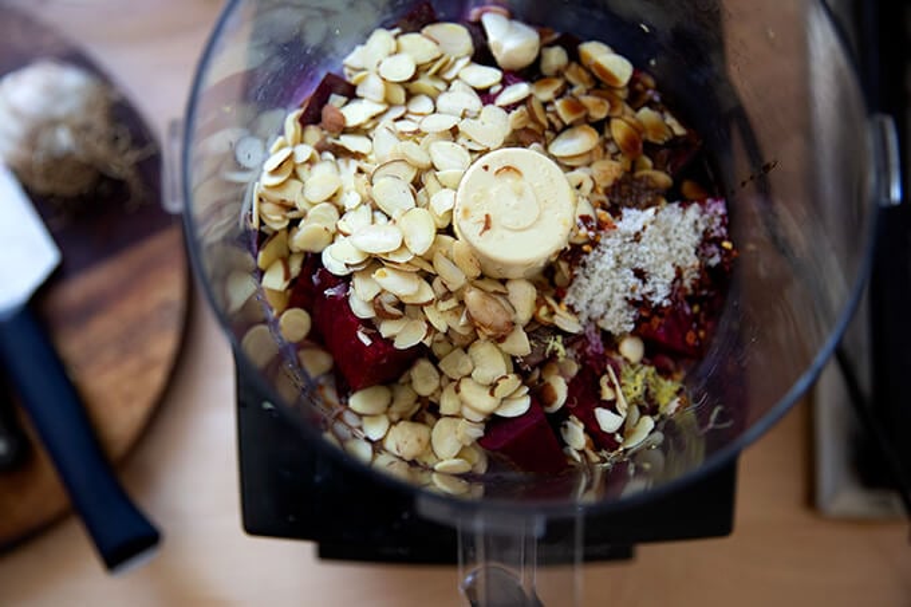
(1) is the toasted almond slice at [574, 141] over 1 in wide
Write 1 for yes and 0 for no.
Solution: 0
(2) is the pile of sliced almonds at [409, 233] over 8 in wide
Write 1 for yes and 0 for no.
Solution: 0
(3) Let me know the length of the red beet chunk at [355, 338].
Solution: 1.8 in.
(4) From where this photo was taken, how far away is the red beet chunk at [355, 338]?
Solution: 17.9 in.
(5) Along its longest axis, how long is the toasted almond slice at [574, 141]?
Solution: 0.7 in.
